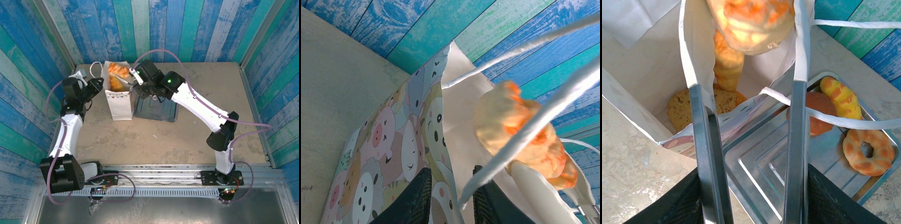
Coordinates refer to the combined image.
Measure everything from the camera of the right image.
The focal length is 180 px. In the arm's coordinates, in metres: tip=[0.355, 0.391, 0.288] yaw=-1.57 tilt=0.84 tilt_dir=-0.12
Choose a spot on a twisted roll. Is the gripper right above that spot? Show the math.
Twisted roll: pixel (840, 98)
Spot straight below the gripper: (736, 175)
Gap right in the picture ~ 0.218 m
Gap up in the picture ~ 0.155 m
Picture right, in the arm's axes = (cos(yaw), sin(yaw)) = (cos(-1.57), sin(-1.57)) = (0.001, -1.000)
Picture up, in the arm's axes = (-sin(yaw), cos(yaw)) = (1.000, 0.001)
Move = gap right * picture right + gap up * picture up = 0.218 * (0.001, -1.000) + 0.155 * (1.000, 0.001) = (0.155, -0.218) m
Target = tip + move = (0.355, 0.391) + (0.155, -0.218) = (0.510, 0.173) m
Length of the move = sqrt(0.155**2 + (-0.218)**2) = 0.267 m
Lined up (within 0.02 m)? 0.267 >= 0.02, so no
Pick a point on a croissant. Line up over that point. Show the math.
Croissant: pixel (727, 66)
Spot straight below the gripper: (736, 175)
Gap right in the picture ~ -0.021 m
Gap up in the picture ~ 0.160 m
Picture right, in the arm's axes = (cos(yaw), sin(yaw)) = (cos(-1.57), sin(-1.57)) = (0.001, -1.000)
Picture up, in the arm's axes = (-sin(yaw), cos(yaw)) = (1.000, 0.001)
Move = gap right * picture right + gap up * picture up = -0.021 * (0.001, -1.000) + 0.160 * (1.000, 0.001) = (0.160, 0.021) m
Target = tip + move = (0.355, 0.391) + (0.160, 0.021) = (0.515, 0.412) m
Length of the move = sqrt(0.160**2 + 0.021**2) = 0.161 m
Already lined up (within 0.02 m)? 0.161 >= 0.02, so no
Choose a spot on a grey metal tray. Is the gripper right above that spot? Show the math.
Grey metal tray: pixel (761, 168)
Spot straight below the gripper: (736, 175)
Gap right in the picture ~ 0.048 m
Gap up in the picture ~ 0.013 m
Picture right, in the arm's axes = (cos(yaw), sin(yaw)) = (cos(-1.57), sin(-1.57)) = (0.001, -1.000)
Picture up, in the arm's axes = (-sin(yaw), cos(yaw)) = (1.000, 0.001)
Move = gap right * picture right + gap up * picture up = 0.048 * (0.001, -1.000) + 0.013 * (1.000, 0.001) = (0.013, -0.048) m
Target = tip + move = (0.355, 0.391) + (0.013, -0.048) = (0.368, 0.343) m
Length of the move = sqrt(0.013**2 + (-0.048)**2) = 0.050 m
Lined up (within 0.02 m)? 0.050 >= 0.02, so no
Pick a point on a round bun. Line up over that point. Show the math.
Round bun: pixel (820, 102)
Spot straight below the gripper: (736, 175)
Gap right in the picture ~ 0.168 m
Gap up in the picture ~ 0.141 m
Picture right, in the arm's axes = (cos(yaw), sin(yaw)) = (cos(-1.57), sin(-1.57)) = (0.001, -1.000)
Picture up, in the arm's axes = (-sin(yaw), cos(yaw)) = (1.000, 0.001)
Move = gap right * picture right + gap up * picture up = 0.168 * (0.001, -1.000) + 0.141 * (1.000, 0.001) = (0.141, -0.168) m
Target = tip + move = (0.355, 0.391) + (0.141, -0.168) = (0.496, 0.223) m
Length of the move = sqrt(0.141**2 + (-0.168)**2) = 0.219 m
Already lined up (within 0.02 m)? 0.219 >= 0.02, so no
